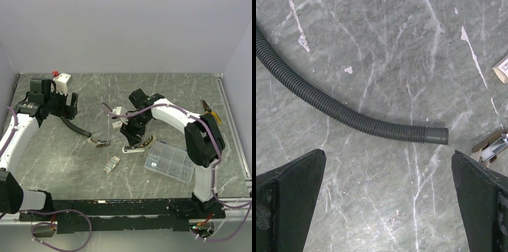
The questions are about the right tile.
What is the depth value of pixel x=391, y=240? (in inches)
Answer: approx. 13.3 in
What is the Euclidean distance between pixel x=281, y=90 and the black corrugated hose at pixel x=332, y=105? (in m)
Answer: approx. 0.088 m
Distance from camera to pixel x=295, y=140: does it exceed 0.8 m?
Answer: no
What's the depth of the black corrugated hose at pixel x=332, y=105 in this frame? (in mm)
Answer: approx. 320 mm
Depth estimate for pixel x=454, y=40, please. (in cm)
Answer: approx. 33.0 cm
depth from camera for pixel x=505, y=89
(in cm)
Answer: approx. 32.6 cm
